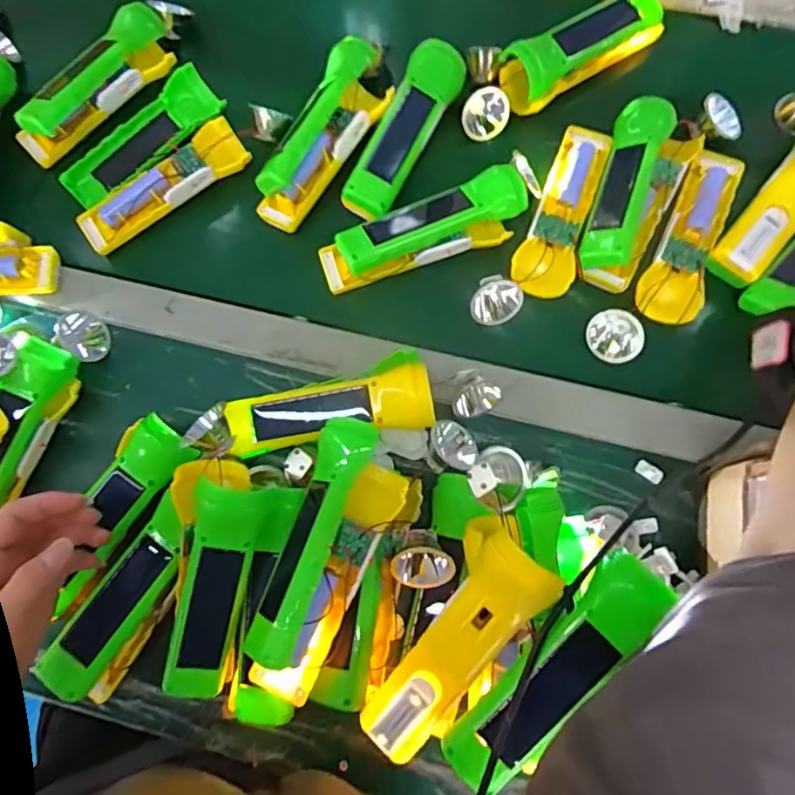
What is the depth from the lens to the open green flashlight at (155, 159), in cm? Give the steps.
Opposite edges: (73, 198), (225, 102)
Physical span parallel to the image plane ≈ 16.7 cm
Span in the image = √((225 - 73)² + (198 - 102)²) = 180 px
Focal length ≈ 560 px
Distance = focal length · physical span / span in the image = 560 · 16.7 / 180 = 52.0 cm
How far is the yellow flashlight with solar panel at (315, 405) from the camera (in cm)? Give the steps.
Opposite edges: (225, 421), (430, 386)
Physical span parallel to the image plane ≈ 16.6 cm
Span in the image = √((430 - 225)² + (421 - 386)²) = 208 px
Distance = focal length · physical span / span in the image = 560 · 16.6 / 208 = 44.7 cm
